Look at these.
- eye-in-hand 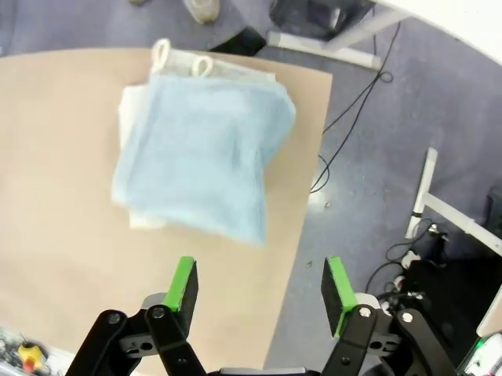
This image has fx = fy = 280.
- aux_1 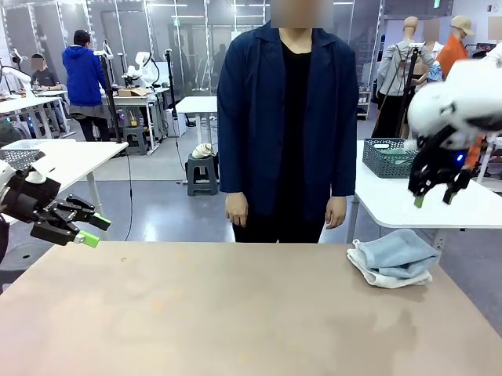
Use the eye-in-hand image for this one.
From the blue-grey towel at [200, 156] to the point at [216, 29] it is 1.039 metres.
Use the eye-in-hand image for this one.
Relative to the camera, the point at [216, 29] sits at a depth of 1.066 metres.
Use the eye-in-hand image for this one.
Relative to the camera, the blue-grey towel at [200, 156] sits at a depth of 0.276 metres.
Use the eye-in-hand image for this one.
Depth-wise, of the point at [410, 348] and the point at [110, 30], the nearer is the point at [410, 348].
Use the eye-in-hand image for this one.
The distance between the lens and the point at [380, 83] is 1.159 metres.
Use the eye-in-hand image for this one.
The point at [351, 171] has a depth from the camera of 1.290 metres.
